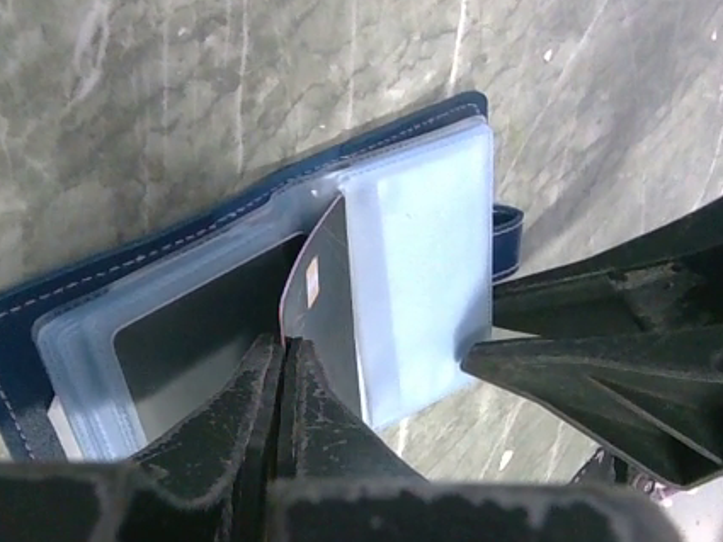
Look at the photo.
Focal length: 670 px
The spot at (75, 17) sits 12.1 cm from the camera.
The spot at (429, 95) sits 19.6 cm from the camera.
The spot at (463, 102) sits 20.5 cm from the camera.
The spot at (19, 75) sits 11.8 cm from the camera.
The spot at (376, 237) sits 18.3 cm from the camera.
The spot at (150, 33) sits 13.2 cm from the camera.
